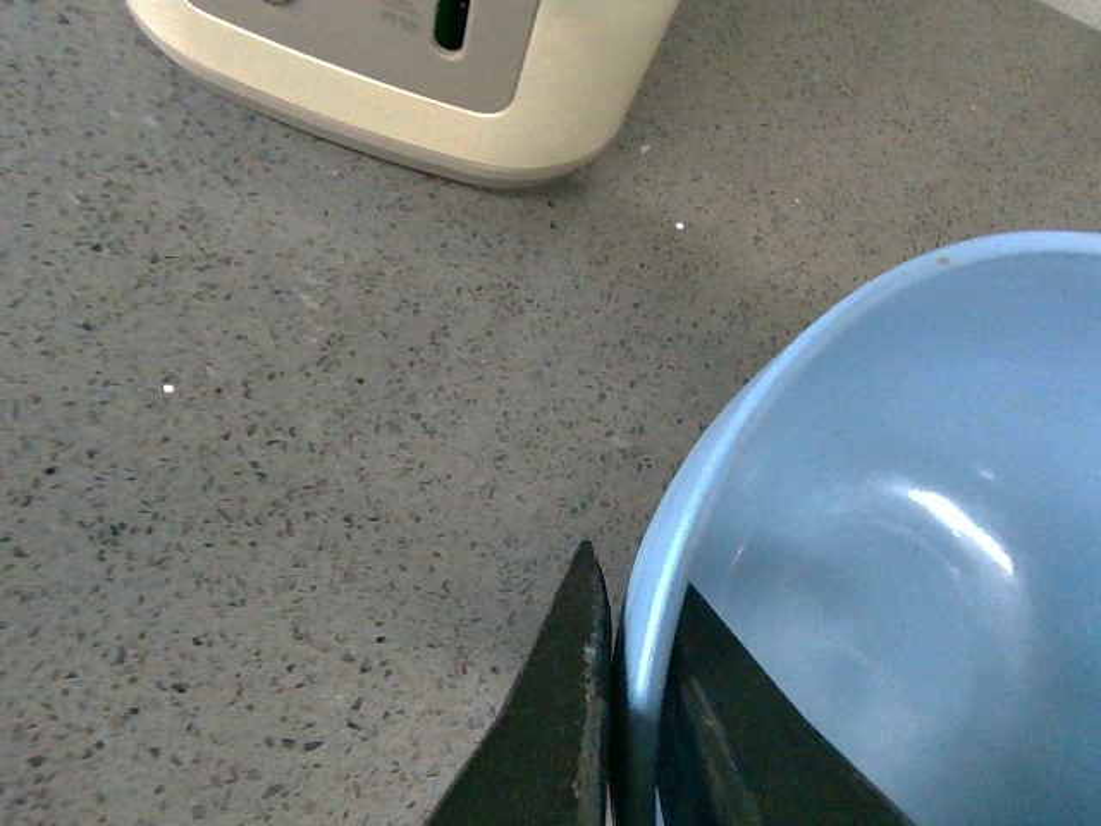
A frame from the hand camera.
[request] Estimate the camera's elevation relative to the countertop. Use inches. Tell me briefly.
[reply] It's 7 inches up.
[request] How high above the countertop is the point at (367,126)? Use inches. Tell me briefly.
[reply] Its height is 1 inch.
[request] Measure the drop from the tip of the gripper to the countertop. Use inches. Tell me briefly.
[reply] The tips are 3 inches up.
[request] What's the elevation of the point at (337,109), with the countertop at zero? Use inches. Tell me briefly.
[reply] Its height is 1 inch.
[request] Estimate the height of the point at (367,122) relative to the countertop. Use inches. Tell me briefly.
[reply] Its height is 1 inch.
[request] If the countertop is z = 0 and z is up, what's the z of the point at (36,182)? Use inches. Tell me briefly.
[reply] Its height is 0 inches.
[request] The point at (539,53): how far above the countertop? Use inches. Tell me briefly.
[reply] Its height is 3 inches.
